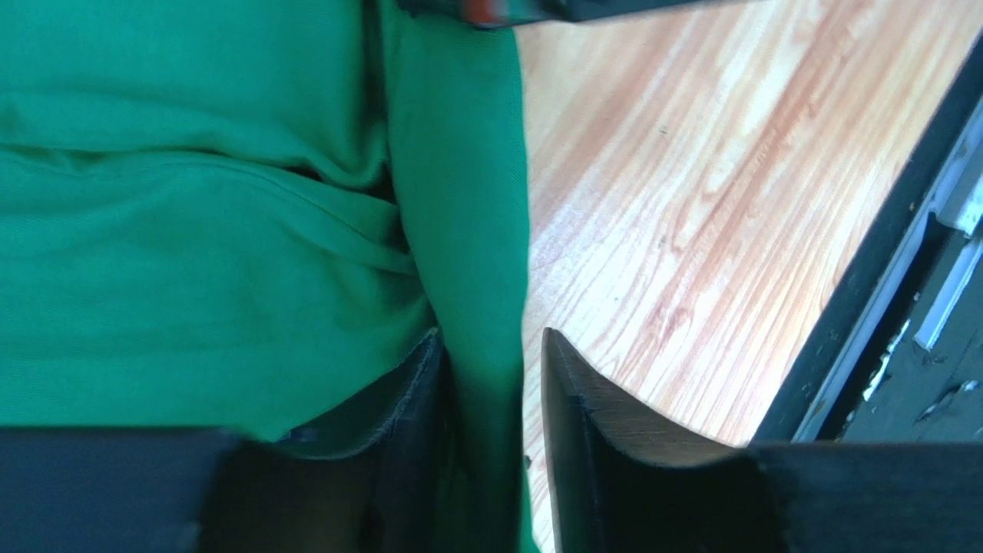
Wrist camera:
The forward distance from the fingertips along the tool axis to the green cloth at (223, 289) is 1.2cm.
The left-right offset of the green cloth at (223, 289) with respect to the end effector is 8.2cm to the left.
